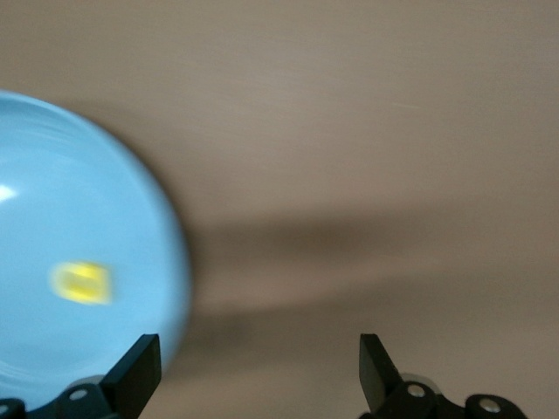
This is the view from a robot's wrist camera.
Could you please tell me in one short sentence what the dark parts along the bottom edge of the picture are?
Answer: They are the black fingers of a gripper.
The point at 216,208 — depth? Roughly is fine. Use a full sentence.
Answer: Looking through the camera, the point at 216,208 is about 208 millimeters away.
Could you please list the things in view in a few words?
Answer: Blue plate, small yellow object, black gripper fingers, brownish surface.
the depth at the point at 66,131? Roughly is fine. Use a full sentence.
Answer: From the viewpoint of this photo, the point at 66,131 is 190 millimeters away.
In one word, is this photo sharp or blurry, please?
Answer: Blurry
